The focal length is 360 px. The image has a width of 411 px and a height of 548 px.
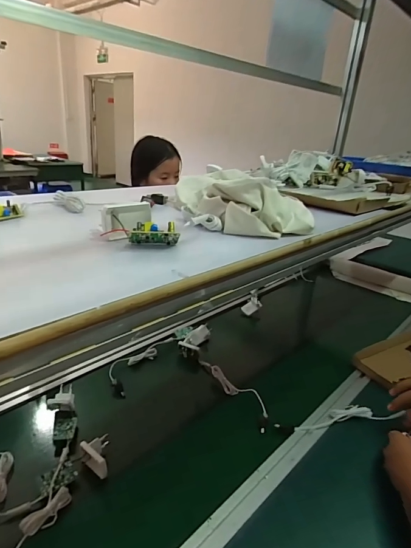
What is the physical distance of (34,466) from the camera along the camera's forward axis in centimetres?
92.8

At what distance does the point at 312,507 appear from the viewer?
1.778ft

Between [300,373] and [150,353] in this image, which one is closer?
[150,353]

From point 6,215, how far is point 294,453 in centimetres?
57.5

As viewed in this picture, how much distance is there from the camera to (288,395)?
1.80 m

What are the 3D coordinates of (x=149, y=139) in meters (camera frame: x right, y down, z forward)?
(-0.193, -0.462, 1.224)

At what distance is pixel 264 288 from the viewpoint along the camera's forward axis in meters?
1.22

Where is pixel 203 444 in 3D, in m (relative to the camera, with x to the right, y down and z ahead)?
(-0.004, 0.329, 0.689)

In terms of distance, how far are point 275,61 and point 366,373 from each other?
1067 millimetres

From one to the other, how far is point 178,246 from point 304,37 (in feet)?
3.77

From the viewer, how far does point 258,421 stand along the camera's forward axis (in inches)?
27.18

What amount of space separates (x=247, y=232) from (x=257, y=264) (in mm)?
67

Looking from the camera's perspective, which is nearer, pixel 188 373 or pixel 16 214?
pixel 16 214

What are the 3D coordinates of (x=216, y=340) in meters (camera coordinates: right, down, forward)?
(0.060, 0.375, 2.007)

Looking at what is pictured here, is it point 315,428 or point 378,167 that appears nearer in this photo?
point 315,428

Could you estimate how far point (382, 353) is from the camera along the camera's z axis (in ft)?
3.50

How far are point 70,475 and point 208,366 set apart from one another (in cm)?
36.7

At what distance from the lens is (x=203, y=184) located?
57.0 centimetres

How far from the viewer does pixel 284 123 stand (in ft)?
5.42

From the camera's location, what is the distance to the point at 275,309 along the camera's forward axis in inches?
67.61

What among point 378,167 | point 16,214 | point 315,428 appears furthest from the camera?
point 378,167

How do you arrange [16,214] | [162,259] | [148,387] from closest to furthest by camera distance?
[162,259], [16,214], [148,387]

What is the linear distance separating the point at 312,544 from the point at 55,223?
58.5 cm
